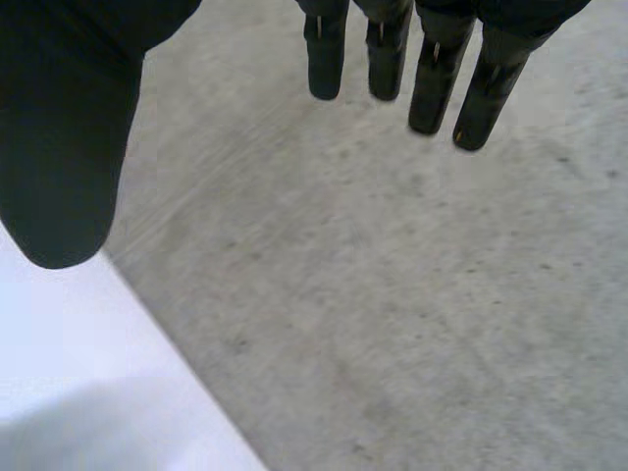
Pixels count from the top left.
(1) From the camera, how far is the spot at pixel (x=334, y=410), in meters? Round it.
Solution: 0.50
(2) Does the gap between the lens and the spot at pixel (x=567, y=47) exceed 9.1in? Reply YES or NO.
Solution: YES
